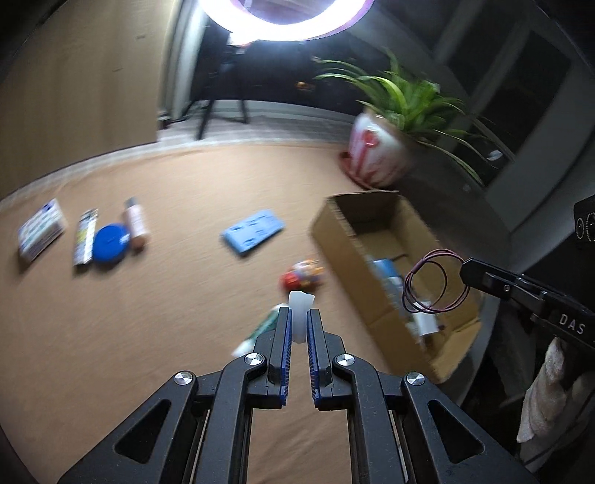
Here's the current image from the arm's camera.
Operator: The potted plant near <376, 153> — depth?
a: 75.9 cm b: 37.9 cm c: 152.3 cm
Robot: b
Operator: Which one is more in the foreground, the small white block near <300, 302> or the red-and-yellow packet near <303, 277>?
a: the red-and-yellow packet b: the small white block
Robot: b
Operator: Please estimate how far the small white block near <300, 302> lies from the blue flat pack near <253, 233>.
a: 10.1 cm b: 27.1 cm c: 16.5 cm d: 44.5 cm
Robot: c
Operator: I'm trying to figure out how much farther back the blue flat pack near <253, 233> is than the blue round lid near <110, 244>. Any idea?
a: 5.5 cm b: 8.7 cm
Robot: b
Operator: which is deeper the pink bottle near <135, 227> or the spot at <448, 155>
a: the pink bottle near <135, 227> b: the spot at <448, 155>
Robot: b
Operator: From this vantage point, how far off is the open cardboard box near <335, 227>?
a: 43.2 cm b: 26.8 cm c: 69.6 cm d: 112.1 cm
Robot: b
